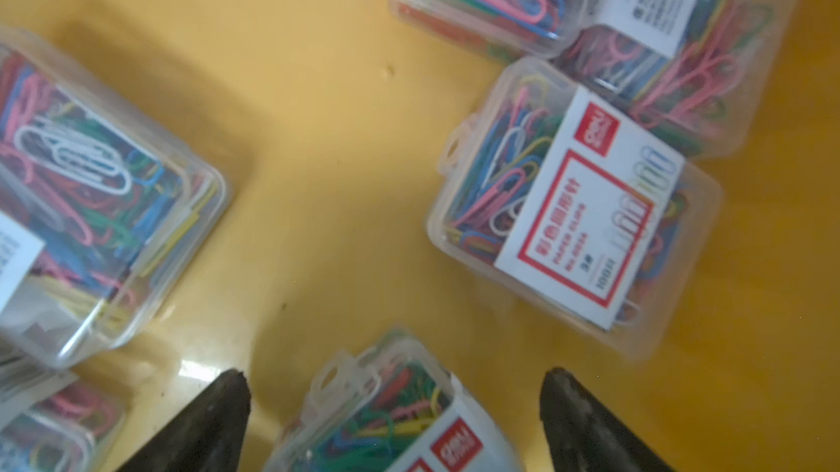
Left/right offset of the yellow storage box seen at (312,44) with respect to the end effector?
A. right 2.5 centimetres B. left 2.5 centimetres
B
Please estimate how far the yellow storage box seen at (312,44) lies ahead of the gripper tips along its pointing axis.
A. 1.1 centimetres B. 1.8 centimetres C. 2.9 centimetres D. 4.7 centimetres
D
